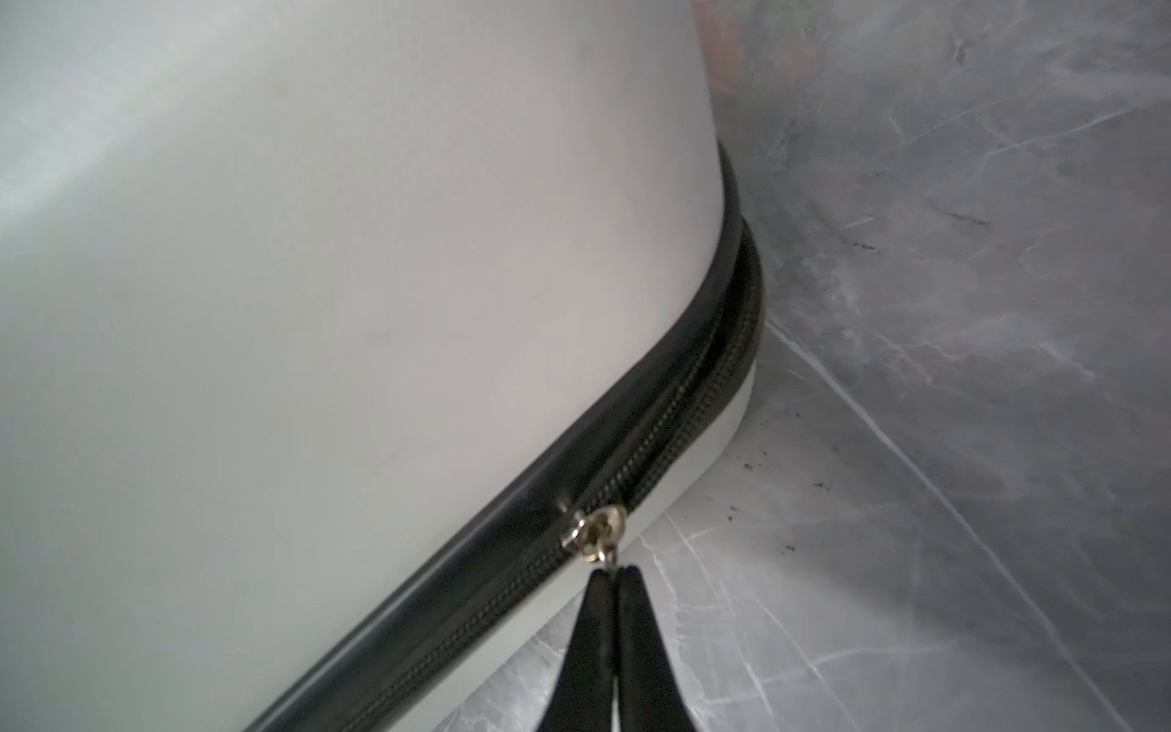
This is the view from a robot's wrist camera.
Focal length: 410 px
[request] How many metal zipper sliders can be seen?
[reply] Just one.
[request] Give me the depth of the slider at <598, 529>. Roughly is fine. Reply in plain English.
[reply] Looks like 3 in.
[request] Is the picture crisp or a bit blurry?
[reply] It is a bit blurry, with soft detail on the pale case and the gripper tips.
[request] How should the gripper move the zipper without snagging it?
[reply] Hold the pull firmly and draw it smoothly along the line of the zipper track.
